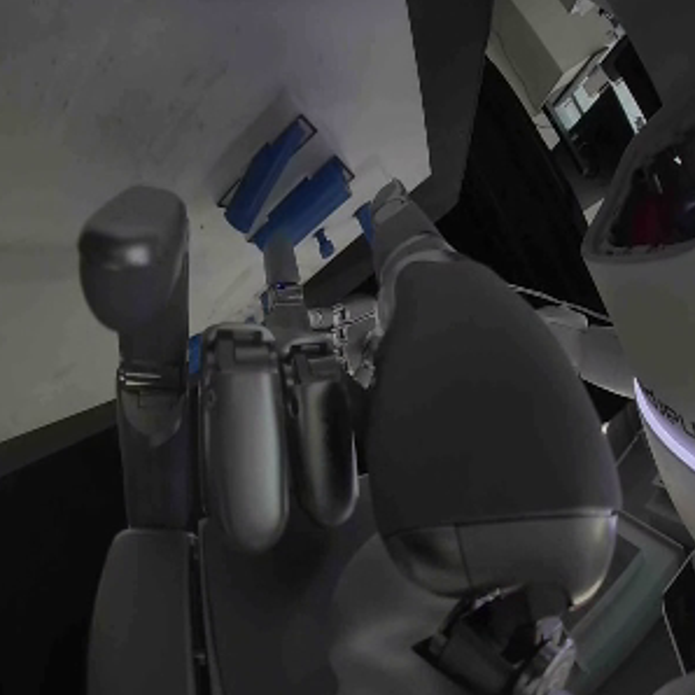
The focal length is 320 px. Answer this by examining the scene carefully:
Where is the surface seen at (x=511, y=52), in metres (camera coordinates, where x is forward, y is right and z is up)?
(1.058, 0.768, 1.078)

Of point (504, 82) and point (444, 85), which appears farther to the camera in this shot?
point (504, 82)

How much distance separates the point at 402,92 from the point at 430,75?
0.025 meters

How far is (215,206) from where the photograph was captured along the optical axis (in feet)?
0.527

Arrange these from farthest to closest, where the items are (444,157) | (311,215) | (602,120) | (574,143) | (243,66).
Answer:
(574,143)
(602,120)
(444,157)
(311,215)
(243,66)

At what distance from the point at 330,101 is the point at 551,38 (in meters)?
1.476

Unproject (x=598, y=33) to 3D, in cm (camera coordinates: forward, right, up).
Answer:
(83.4, 114.7, 110.2)

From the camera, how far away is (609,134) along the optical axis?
97.2 centimetres

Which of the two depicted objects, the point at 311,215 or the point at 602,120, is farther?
the point at 602,120

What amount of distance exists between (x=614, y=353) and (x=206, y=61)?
611mm

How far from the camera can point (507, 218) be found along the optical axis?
4.244 feet

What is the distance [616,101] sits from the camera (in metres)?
0.873

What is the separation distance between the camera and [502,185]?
126.5cm

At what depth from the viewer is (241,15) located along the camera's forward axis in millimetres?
76

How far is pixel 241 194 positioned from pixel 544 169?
154.3cm

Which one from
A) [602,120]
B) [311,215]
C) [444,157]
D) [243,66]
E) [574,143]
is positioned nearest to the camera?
[243,66]

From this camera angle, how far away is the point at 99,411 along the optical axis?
29.1cm

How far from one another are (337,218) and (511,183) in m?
1.349

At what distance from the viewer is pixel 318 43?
0.344 feet

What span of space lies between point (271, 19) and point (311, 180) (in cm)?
7.8

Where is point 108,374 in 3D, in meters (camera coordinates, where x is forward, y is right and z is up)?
(0.222, -0.202, -0.024)

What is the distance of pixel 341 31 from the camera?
4.17 inches

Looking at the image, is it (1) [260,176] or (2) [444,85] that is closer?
(1) [260,176]
